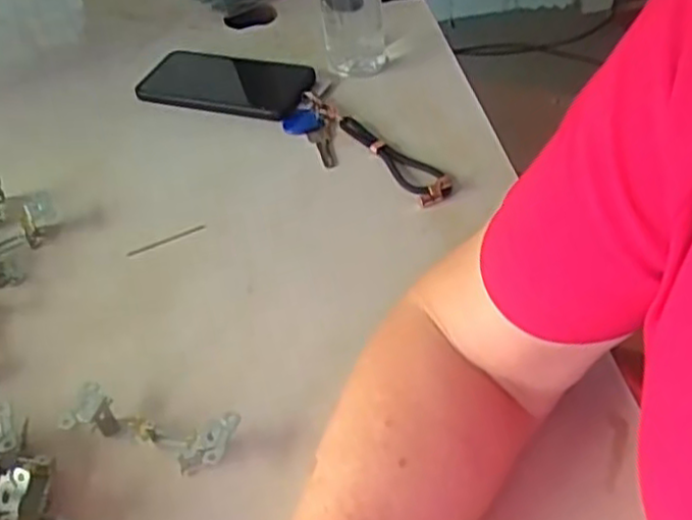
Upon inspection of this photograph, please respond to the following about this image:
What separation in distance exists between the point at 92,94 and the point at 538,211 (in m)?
0.525

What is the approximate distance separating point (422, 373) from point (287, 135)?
339 millimetres

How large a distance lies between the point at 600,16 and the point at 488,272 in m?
2.064

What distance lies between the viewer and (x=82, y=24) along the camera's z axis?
2.412 feet

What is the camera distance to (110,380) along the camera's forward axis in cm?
48.1

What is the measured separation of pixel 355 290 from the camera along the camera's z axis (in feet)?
1.716

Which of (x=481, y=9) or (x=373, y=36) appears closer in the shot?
(x=373, y=36)

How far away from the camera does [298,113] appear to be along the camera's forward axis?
67.4 centimetres

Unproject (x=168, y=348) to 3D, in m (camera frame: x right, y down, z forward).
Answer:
(-0.118, 0.059, 0.498)

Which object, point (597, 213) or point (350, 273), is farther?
point (350, 273)

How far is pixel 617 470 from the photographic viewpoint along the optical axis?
0.408m

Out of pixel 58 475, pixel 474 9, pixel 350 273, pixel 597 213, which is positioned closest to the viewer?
pixel 597 213

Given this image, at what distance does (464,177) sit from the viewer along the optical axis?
23.32 inches

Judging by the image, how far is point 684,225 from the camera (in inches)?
10.91

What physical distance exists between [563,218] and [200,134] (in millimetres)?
434

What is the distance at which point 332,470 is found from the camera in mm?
358

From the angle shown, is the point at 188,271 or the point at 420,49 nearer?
the point at 188,271

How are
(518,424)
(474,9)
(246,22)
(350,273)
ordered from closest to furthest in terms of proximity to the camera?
1. (518,424)
2. (350,273)
3. (246,22)
4. (474,9)

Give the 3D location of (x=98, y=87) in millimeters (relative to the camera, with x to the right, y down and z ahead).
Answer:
(-243, -170, 732)

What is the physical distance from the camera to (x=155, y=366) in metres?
0.488

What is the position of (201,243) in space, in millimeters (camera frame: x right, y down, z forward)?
(-113, -13, 583)

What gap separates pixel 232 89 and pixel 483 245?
0.402 m

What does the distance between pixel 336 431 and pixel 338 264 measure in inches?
7.22
